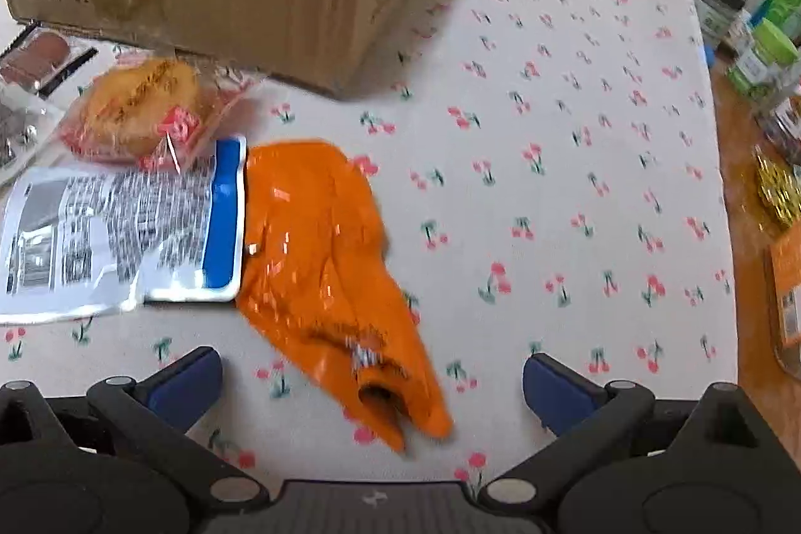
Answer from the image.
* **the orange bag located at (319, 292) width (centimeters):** 5.0
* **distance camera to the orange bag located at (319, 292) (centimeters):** 14.8
